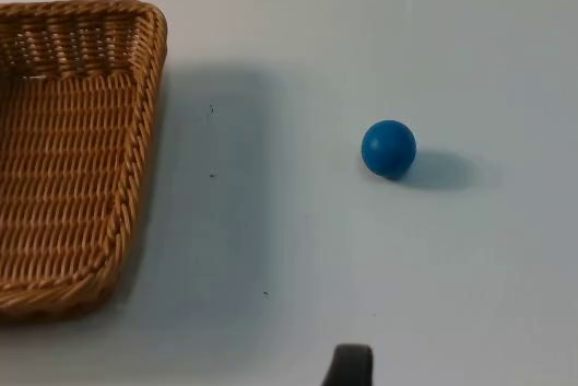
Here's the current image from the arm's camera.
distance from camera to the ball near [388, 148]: 47.5 cm.
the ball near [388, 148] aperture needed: 4.1 cm.
